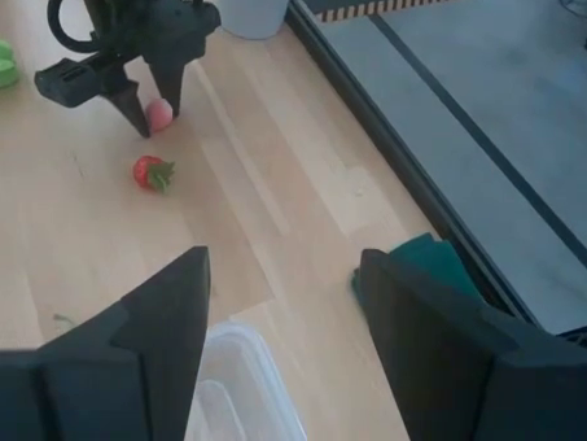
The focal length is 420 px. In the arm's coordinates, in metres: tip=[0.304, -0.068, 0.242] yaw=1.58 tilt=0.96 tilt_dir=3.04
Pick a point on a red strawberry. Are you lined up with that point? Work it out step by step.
Red strawberry: at (150, 169)
Where the gripper would land if it went straight down: (206, 413)
Error right in the image ≈ -0.064 m
Error up in the image ≈ 0.198 m
Image right, in the arm's axes = (cos(yaw), sin(yaw)) = (cos(1.58), sin(1.58)) = (-0.009, 1.000)
Image up, in the arm's axes = (-sin(yaw), cos(yaw)) = (-1.000, -0.009)
Move = error right × image right + error up × image up = -0.064 × (-0.009, 1.000) + 0.198 × (-1.000, -0.009) = (-0.197, -0.066) m
New position = tip + move = (0.304, -0.068) + (-0.197, -0.066) = (0.107, -0.134) m
Distance to move = √((-0.197)² + (-0.066)²) = 0.208 m
Lined up (within 0.02 m)? 0.208 ≥ 0.02, so no
